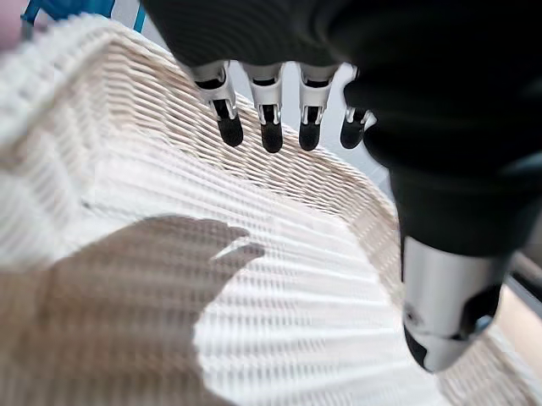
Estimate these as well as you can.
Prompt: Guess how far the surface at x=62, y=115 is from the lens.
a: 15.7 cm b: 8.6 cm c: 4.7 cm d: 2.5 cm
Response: a: 15.7 cm

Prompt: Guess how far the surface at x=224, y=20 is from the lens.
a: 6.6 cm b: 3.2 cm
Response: a: 6.6 cm

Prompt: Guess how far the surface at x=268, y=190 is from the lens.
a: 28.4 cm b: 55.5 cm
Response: a: 28.4 cm

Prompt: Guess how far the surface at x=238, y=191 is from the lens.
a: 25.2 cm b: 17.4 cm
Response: a: 25.2 cm

